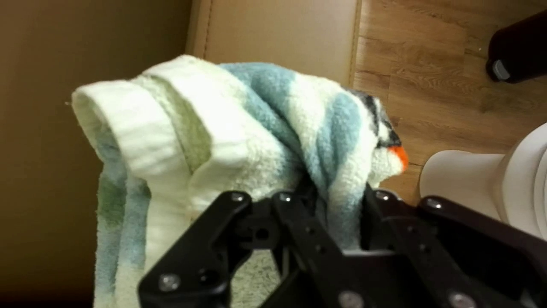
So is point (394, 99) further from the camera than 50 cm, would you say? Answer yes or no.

Yes.

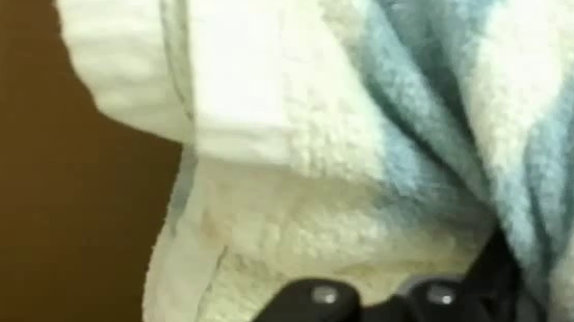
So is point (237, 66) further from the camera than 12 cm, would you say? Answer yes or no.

Yes.

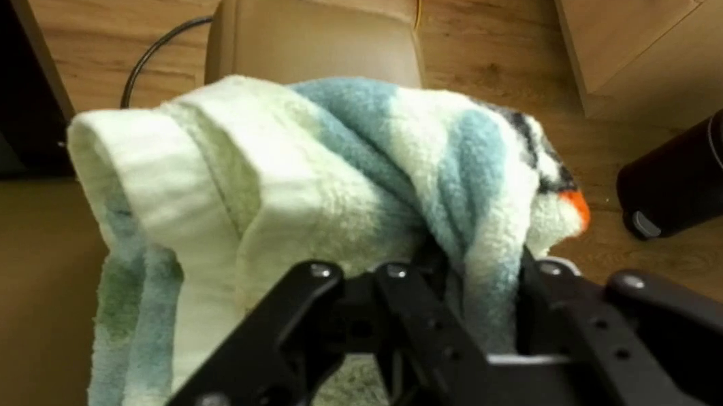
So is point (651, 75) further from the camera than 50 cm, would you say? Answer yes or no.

Yes.

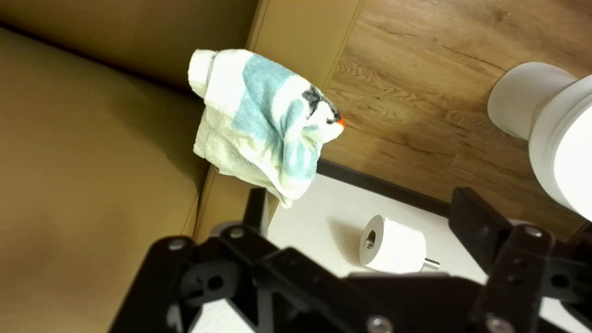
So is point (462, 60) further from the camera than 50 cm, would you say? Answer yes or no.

Yes.

